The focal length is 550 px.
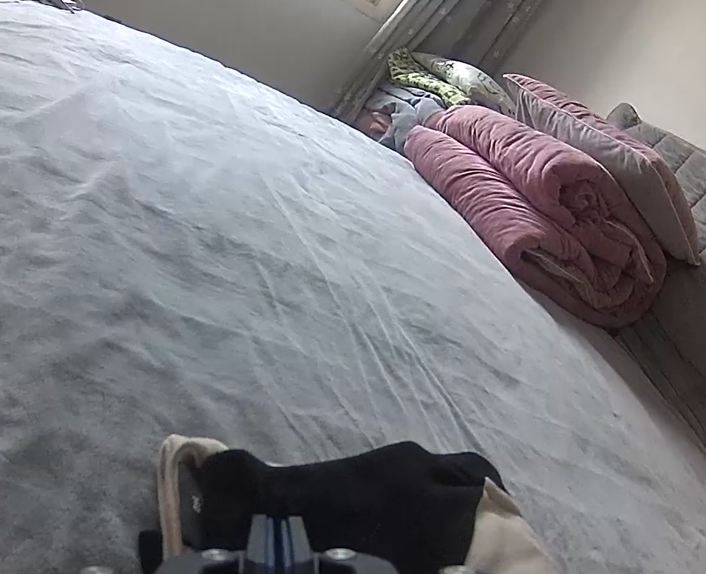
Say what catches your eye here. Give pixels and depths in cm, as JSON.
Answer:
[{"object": "rolled pink quilt", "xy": [536, 220], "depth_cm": 114.3}, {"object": "bed", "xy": [55, 234], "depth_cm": 28.7}]

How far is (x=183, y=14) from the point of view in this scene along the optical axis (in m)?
2.179

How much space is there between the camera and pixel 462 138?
1439 millimetres

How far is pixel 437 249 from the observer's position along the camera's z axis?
2.781ft

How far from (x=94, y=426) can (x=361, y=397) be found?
0.181 metres

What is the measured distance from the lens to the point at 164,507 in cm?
16.9

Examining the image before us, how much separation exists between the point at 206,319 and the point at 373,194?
0.648 meters

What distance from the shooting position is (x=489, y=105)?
1.861 m

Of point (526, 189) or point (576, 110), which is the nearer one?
point (526, 189)

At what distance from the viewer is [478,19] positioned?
8.069 ft

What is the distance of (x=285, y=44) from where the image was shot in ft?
7.746

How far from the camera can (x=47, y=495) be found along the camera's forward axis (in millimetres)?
154

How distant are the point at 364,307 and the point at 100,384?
0.276 meters

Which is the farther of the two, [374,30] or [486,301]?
[374,30]

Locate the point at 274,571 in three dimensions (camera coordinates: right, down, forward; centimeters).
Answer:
(-1.4, 5.4, 9.6)

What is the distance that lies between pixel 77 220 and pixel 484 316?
51.7 cm

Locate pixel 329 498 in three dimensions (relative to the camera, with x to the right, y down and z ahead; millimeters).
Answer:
(-7, 75, 187)

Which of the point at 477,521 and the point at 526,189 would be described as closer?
the point at 477,521
